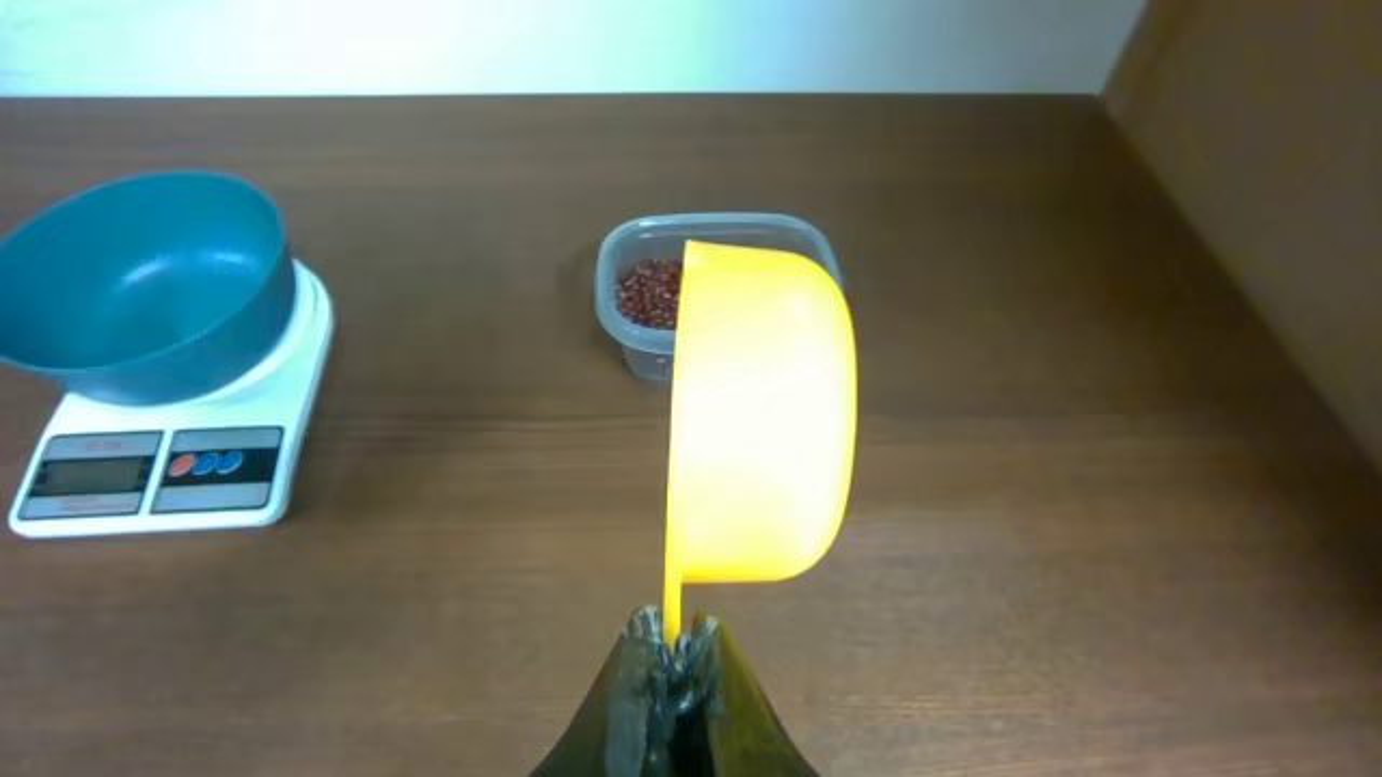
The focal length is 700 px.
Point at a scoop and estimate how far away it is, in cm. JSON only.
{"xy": [765, 400], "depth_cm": 10.2}
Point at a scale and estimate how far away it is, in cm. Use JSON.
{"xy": [165, 467], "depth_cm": 42.6}
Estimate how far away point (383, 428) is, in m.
0.47
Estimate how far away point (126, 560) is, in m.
0.41
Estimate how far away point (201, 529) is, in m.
0.42
